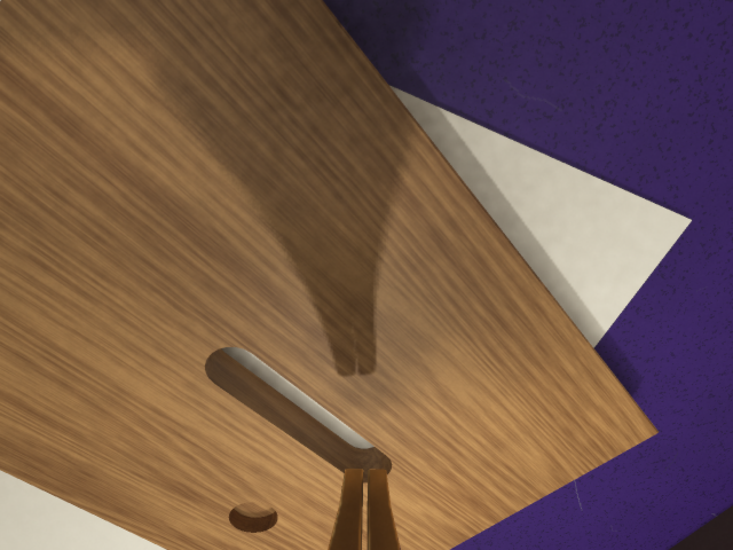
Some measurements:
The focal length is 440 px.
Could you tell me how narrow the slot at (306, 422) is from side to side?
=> ~1.5 cm
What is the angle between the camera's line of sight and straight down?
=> ~28°
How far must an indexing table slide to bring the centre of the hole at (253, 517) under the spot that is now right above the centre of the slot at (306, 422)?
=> ~4.7 cm
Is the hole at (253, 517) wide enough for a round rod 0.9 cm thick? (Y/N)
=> Y
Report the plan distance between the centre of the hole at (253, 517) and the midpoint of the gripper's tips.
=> ~5.9 cm
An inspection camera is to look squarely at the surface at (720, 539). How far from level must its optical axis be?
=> ~0°
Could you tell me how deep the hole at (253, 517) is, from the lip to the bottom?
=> ~0.5 cm
